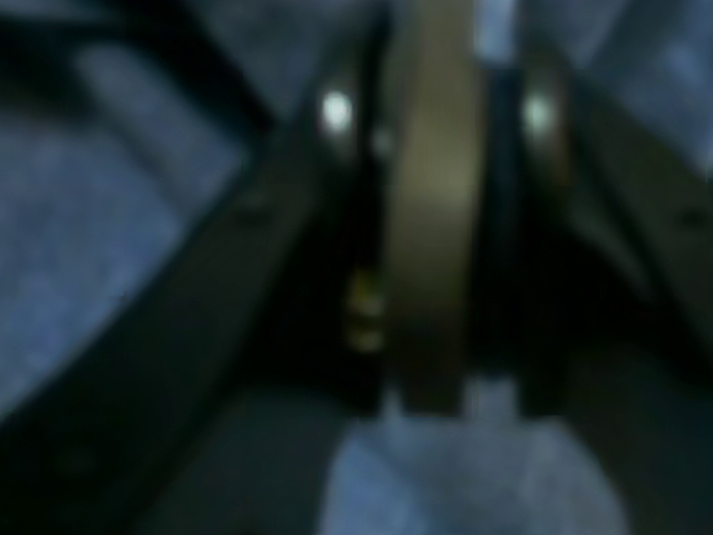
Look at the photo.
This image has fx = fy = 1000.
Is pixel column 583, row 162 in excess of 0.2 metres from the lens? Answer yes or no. No.
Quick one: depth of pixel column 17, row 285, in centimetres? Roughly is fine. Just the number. 15
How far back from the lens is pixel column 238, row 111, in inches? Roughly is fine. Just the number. 6
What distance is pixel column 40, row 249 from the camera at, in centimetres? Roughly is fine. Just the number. 15
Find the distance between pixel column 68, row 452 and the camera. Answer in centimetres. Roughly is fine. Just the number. 6
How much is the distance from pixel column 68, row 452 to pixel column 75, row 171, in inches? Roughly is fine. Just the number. 4
